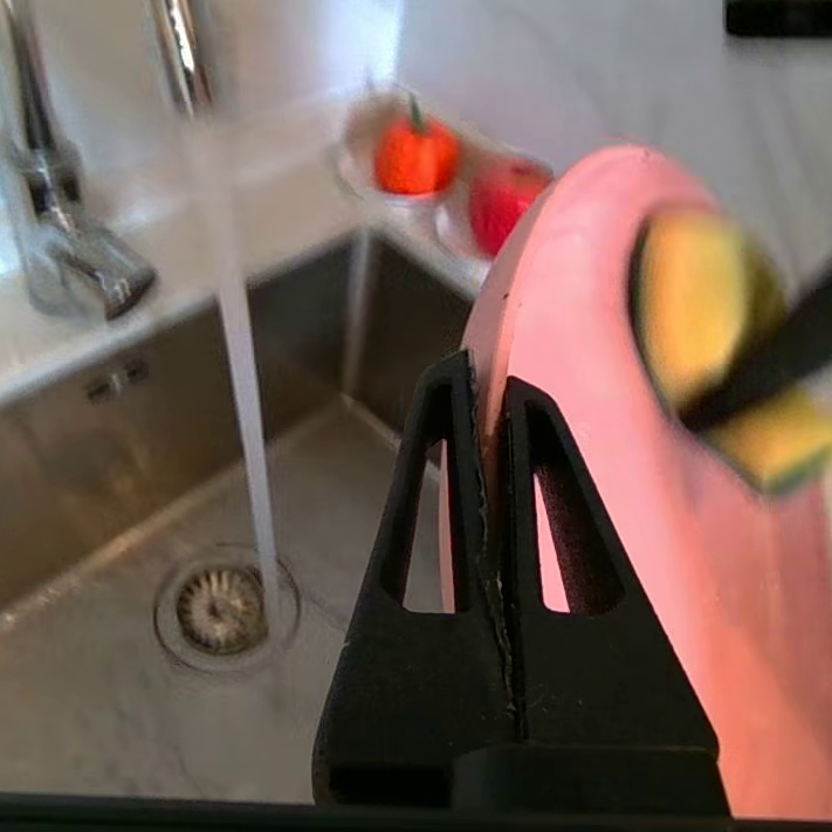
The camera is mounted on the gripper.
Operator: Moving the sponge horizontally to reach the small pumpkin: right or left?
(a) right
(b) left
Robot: b
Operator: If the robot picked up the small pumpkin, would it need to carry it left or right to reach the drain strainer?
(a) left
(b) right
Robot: a
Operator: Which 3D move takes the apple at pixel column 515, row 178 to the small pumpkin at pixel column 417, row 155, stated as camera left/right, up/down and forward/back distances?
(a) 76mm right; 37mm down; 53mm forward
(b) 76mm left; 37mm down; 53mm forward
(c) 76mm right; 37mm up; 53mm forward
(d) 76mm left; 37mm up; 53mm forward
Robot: d
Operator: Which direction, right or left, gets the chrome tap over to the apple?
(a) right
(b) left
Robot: a
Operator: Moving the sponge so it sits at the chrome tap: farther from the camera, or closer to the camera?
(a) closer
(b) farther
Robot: b
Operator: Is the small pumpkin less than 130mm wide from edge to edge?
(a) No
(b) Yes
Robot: b
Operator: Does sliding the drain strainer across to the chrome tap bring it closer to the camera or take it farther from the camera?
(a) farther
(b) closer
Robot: b
